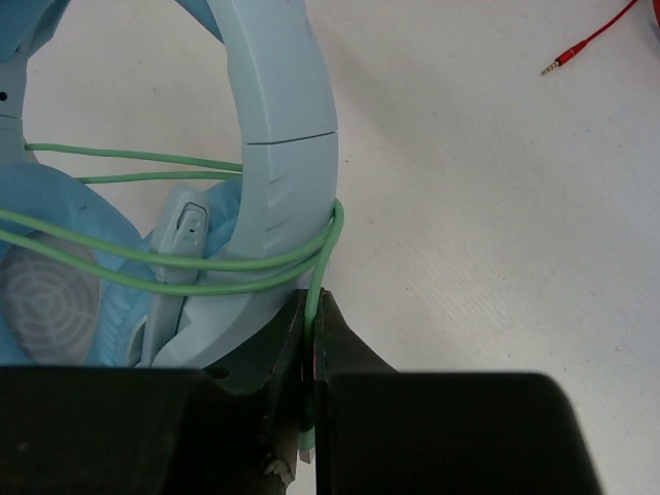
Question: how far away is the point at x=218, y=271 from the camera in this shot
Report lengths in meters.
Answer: About 0.129 meters.

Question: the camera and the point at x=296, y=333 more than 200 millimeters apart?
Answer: No.

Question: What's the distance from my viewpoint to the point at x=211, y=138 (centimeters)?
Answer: About 36.0 centimeters from the camera.

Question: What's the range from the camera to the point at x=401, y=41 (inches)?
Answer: Approximately 13.4 inches.

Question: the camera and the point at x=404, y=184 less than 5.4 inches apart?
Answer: No.

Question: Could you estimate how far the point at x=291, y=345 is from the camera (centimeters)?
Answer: I'd estimate 9.1 centimeters.

